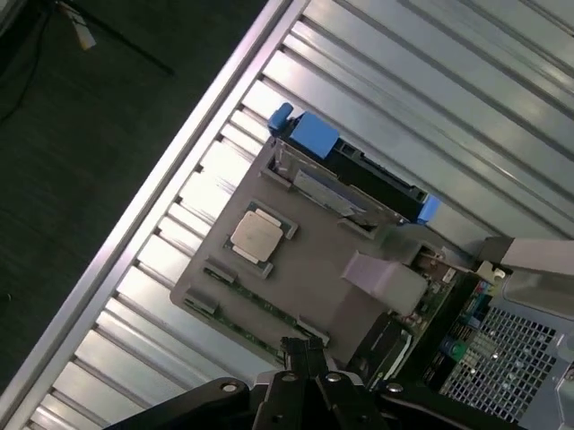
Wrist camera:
Which lies at a shorter distance from the camera: pixel (73, 84) or pixel (35, 369)? Answer in JSON.
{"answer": "pixel (35, 369)"}
So how far is pixel (427, 94) from pixel (407, 296) in centimeters? Answer in JSON.
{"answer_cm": 25.4}
Is pixel (427, 94) less than 50 centimetres out from the lens? Answer in JSON.
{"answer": true}
Guess how far pixel (367, 279) is from the lens. Give it in centimeters. Answer in JSON.
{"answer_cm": 29.1}
How far is pixel (407, 296) from me, looking through this camera in centimeters? Answer in JSON.
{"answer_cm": 23.3}
